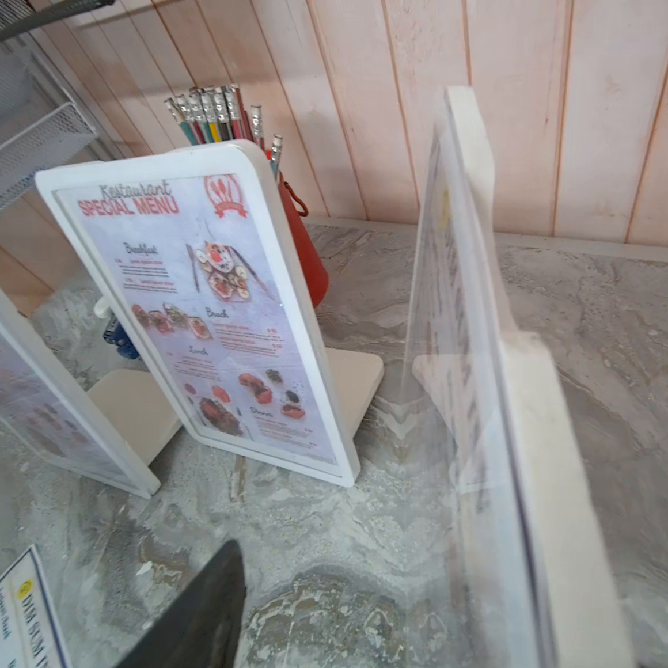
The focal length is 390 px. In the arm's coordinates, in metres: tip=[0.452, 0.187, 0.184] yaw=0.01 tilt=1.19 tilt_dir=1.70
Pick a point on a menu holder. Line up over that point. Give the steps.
Menu holder: pixel (175, 226)
Going straight down, the gripper lands at: (465, 636)
Offset right in the picture ≈ -0.103 m
Offset up in the picture ≈ 0.145 m
Picture right, in the arm's axes = (cos(yaw), sin(yaw)) = (cos(0.01), sin(0.01)) = (1.000, 0.010)
Picture up, in the arm's axes = (-sin(yaw), cos(yaw)) = (-0.010, 1.000)
Move = offset right × picture right + offset up × picture up = -0.103 × (1.000, 0.010) + 0.145 × (-0.010, 1.000) = (-0.104, 0.144) m
Target = tip + move = (0.452, 0.187) + (-0.104, 0.144) = (0.348, 0.331) m
Length of the move = √((-0.104)² + 0.144²) = 0.178 m
Lined up before the move (within 0.02 m)? 0.178 ≥ 0.02, so no
